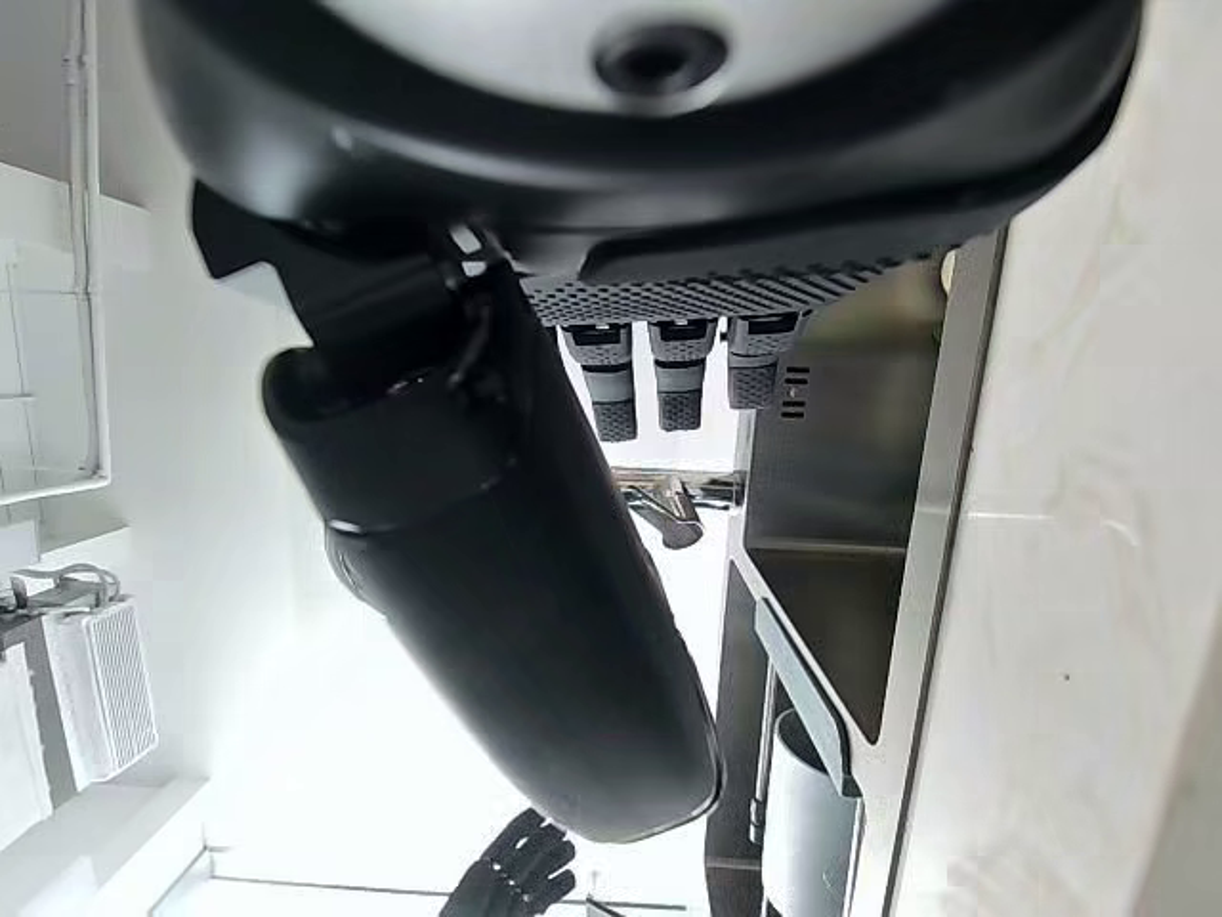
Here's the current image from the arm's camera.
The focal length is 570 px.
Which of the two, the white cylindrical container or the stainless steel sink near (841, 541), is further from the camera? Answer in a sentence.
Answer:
In this photo, of the white cylindrical container and the stainless steel sink near (841, 541), the more distant one is the stainless steel sink.
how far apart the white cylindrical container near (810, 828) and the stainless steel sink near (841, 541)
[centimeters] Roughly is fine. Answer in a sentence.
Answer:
A string stretched from the white cylindrical container near (810, 828) to the stainless steel sink near (841, 541) would measure 23 cm.
